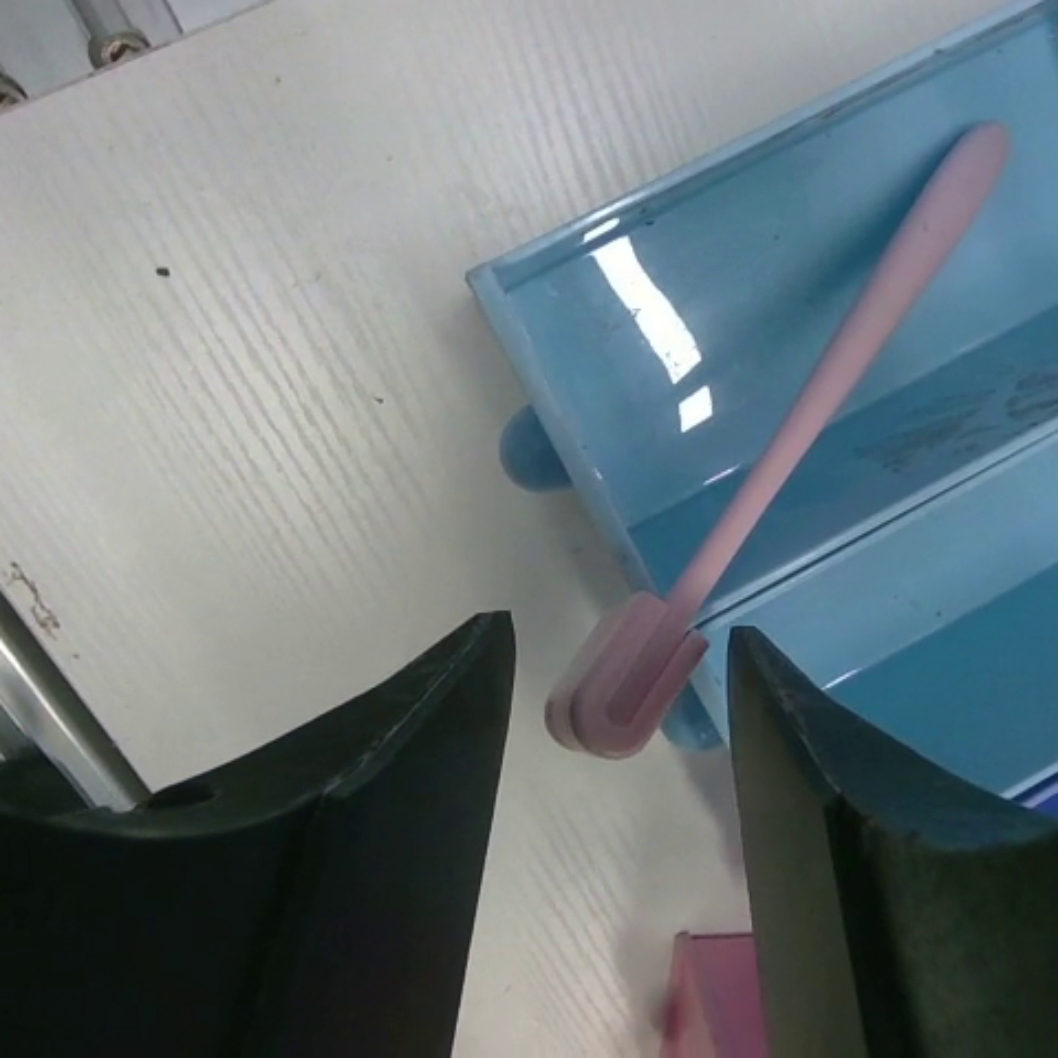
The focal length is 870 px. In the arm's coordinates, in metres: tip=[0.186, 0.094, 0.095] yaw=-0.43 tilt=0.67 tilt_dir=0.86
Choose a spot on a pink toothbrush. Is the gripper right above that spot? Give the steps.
Pink toothbrush: pixel (629, 673)
Spot straight below the gripper: (616, 638)
Error right in the image ≈ 0.001 m
Error up in the image ≈ -0.005 m
Image right, in the arm's axes = (cos(yaw), sin(yaw)) = (cos(-0.43), sin(-0.43)) = (0.909, -0.417)
Image up, in the arm's axes = (-sin(yaw), cos(yaw)) = (0.417, 0.909)
Move = error right * image right + error up * image up = 0.001 * (0.909, -0.417) + (-0.005) * (0.417, 0.909) = (-0.001, -0.005) m
New position = tip + move = (0.186, 0.094) + (-0.001, -0.005) = (0.185, 0.089) m
Length of the move = sqrt((-0.001)^2 + (-0.005)^2) = 0.005 m
Lined up (within 0.02 m)? 0.005 < 0.02, so yes
